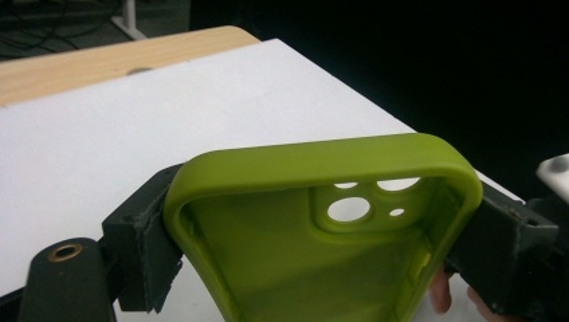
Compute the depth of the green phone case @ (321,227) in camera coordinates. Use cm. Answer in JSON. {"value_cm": 8.6}
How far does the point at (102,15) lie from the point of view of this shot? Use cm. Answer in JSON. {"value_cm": 165.1}
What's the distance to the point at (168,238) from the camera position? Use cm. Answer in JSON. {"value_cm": 7.5}
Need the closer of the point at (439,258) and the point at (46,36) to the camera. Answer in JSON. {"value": "point at (439,258)"}
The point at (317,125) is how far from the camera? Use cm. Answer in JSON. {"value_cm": 38.0}
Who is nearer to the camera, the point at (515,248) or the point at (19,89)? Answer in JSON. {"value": "point at (515,248)"}
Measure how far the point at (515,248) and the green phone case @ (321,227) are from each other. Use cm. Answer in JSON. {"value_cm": 4.6}
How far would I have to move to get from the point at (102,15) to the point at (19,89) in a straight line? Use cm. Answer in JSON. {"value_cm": 172.1}
